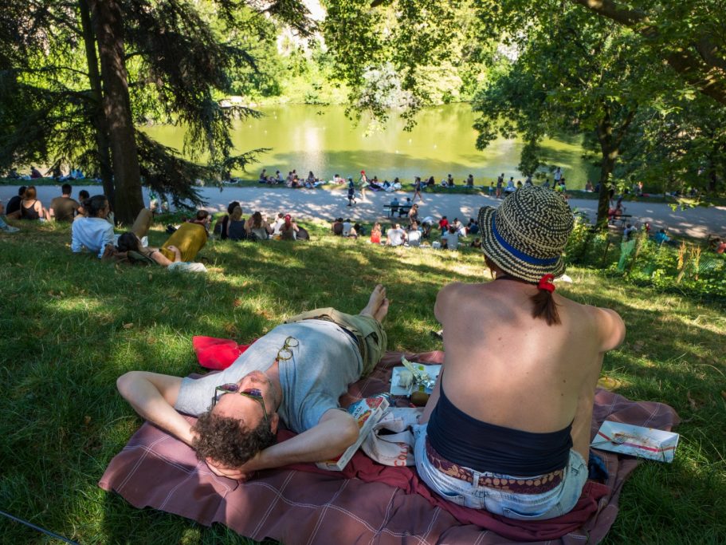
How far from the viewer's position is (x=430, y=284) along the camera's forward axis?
8.37 m

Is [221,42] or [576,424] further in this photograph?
[221,42]

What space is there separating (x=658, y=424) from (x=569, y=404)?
5.30ft

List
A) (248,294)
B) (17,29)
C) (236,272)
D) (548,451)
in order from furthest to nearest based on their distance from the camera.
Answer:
(17,29)
(236,272)
(248,294)
(548,451)

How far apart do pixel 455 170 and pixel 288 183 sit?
45.2 ft

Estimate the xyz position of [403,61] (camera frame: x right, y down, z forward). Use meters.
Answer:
(1.18, -6.10, 15.18)

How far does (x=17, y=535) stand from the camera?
95.7 inches

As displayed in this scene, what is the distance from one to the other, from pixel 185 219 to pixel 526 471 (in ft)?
52.4

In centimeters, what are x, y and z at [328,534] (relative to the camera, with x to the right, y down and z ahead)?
(-16, 124, 248)

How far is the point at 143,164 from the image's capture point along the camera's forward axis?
14546mm

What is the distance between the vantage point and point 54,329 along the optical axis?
4.06 m

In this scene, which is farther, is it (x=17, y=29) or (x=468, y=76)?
(x=468, y=76)

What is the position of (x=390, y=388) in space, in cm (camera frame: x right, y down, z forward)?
(20, 85, 387)

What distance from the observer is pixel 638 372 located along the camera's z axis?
4.68 meters

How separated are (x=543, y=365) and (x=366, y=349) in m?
1.89

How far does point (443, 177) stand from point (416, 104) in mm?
16530

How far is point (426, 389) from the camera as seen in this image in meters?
3.78

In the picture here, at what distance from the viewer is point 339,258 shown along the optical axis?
10.1 metres

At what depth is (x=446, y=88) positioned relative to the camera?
2404cm

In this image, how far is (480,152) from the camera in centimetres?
4485

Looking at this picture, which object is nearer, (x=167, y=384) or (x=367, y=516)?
(x=367, y=516)

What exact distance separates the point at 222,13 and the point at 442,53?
6525mm

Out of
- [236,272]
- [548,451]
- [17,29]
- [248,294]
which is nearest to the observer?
[548,451]
